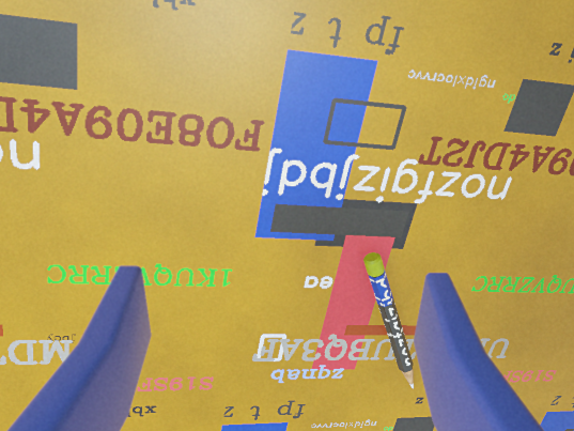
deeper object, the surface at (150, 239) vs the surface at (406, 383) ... the surface at (406, 383)
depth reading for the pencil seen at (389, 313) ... 28.7 centimetres
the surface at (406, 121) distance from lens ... 24.3 centimetres
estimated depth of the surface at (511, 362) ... 33.6 centimetres
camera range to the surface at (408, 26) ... 22.2 centimetres
